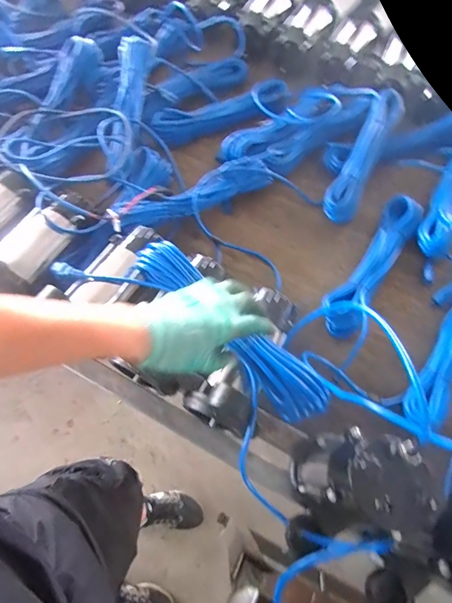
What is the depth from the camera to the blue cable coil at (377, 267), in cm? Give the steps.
Edges: (409, 196), (330, 335)
Real size across the view ≈ 31.5 cm
Size in pixels = √((409 − 330)² + (335 − 196)²) = 160 px
Focal length ≈ 360 px
Distance from the camera = focal length × real size / size in pixels = 360 × 31.5 / 160 = 70.9 cm
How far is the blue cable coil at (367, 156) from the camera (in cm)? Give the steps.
Edges: (370, 89), (344, 223)
Real size across the view ≈ 29.8 cm
Size in pixels = √((370 − 344)² + (223 − 89)²) = 136 px
Distance from the camera = focal length × real size / size in pixels = 360 × 29.8 / 136 = 78.9 cm
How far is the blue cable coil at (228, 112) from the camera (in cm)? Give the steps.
Edges: (155, 131), (288, 94)
Real size across the view ≈ 33.1 cm
Size in pixels = √((288 − 155)² + (131 − 94)²) = 138 px
Distance from the camera = focal length × real size / size in pixels = 360 × 33.1 / 138 = 86.3 cm
